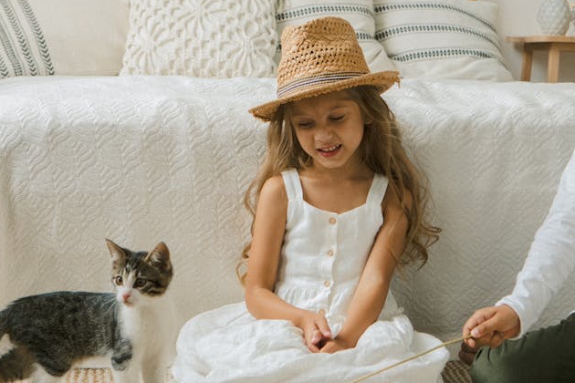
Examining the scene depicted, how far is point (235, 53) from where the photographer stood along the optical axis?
2.77 metres

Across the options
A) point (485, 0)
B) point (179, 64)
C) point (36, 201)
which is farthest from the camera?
point (485, 0)

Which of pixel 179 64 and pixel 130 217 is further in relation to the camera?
pixel 179 64

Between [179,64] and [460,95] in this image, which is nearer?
[460,95]

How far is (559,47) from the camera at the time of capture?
3.66m

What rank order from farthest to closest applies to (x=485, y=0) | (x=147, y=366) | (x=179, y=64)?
(x=485, y=0) → (x=179, y=64) → (x=147, y=366)

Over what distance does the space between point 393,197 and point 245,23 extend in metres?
1.10

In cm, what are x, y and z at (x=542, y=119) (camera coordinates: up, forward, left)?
(14, 203, -48)

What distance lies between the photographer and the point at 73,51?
2.93 m

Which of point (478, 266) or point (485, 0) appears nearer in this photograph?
point (478, 266)

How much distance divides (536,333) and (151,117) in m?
0.75

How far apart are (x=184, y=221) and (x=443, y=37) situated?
147 cm

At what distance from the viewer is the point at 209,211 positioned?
193 cm

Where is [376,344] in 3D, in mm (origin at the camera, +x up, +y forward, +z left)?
(-231, 1653, -134)

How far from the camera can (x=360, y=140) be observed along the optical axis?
1.84 m

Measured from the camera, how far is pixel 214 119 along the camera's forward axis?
1939 millimetres

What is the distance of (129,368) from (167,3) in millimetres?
1543

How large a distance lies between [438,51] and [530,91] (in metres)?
0.94

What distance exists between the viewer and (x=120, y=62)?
2974 millimetres

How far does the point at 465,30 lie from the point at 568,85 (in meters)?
0.84

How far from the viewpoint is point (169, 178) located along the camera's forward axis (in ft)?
6.26

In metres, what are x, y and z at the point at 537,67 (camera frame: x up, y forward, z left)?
(0.45, 3.94, -0.91)

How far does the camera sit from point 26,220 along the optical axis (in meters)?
1.89
